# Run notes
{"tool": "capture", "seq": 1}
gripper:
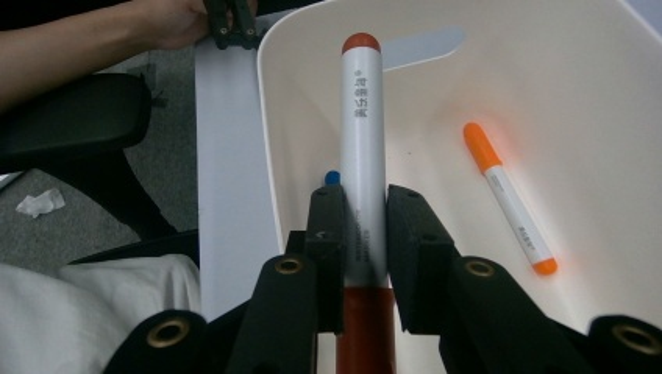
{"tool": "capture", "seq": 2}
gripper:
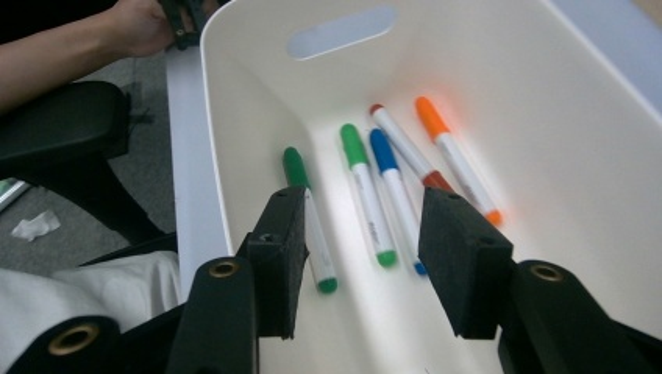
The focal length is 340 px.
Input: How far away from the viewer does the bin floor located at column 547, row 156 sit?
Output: About 21.2 centimeters
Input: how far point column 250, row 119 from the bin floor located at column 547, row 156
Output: About 19.7 centimeters
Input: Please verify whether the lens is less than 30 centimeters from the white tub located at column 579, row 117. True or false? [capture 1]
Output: True
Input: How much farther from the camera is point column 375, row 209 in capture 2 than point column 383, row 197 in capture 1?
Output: 16.7 centimeters
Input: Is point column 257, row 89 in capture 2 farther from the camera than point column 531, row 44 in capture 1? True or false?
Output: True
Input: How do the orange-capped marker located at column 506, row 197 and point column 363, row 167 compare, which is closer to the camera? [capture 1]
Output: Point column 363, row 167
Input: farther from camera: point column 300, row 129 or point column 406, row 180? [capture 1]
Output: Point column 406, row 180
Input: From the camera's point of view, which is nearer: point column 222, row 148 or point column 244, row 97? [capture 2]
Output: Point column 222, row 148
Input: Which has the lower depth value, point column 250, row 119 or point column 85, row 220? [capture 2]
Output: Point column 250, row 119
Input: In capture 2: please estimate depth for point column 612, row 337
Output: About 5.3 centimeters
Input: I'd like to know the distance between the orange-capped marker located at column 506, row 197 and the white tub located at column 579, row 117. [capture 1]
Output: About 7.7 centimeters
